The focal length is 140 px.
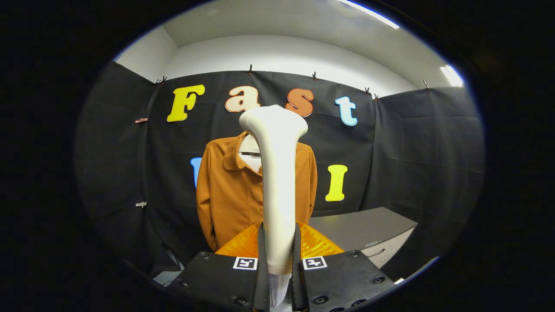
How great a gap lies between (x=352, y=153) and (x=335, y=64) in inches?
38.97

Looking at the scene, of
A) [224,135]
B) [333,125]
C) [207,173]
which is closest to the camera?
[207,173]

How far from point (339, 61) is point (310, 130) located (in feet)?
3.22

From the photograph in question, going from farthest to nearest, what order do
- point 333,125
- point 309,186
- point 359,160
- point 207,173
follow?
point 359,160
point 333,125
point 309,186
point 207,173

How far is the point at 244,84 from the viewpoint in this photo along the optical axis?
2.682 feet

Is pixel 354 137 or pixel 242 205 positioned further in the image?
pixel 354 137

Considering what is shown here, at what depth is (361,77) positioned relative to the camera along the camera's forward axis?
3.295 feet

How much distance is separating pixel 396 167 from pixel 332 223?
0.78m

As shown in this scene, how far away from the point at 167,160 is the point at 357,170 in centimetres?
138.0

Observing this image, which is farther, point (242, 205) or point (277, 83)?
point (277, 83)

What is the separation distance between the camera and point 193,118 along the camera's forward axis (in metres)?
0.75

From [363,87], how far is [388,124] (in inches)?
18.49

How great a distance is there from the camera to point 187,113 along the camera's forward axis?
29.05 inches

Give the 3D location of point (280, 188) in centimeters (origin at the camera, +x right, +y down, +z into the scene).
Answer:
(0.0, 2.5, 11.5)

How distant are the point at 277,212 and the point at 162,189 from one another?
101.9 centimetres

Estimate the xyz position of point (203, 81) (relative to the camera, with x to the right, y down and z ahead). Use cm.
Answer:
(-56.1, -66.4, 74.7)

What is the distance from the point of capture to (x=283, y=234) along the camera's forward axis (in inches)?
4.09

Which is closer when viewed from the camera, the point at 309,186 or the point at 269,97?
the point at 309,186

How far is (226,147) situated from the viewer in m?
0.45

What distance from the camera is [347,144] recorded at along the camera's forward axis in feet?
3.18

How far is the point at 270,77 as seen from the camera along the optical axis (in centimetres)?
84.7

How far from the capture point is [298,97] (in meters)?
0.88

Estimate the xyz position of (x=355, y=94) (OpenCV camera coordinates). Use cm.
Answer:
(64.4, -67.0, 96.7)
